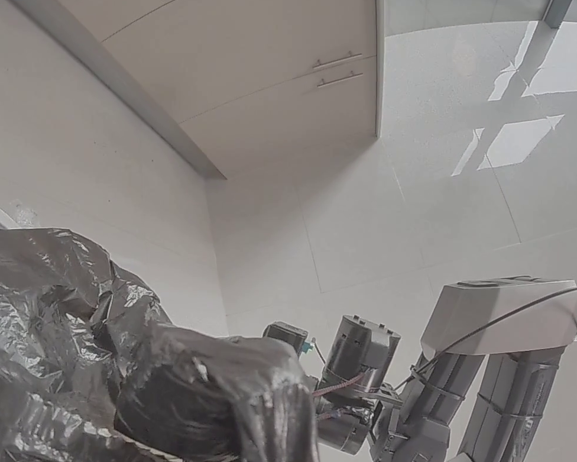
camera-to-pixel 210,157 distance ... 46.9in
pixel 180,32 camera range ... 27.1in
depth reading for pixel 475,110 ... 47.8in
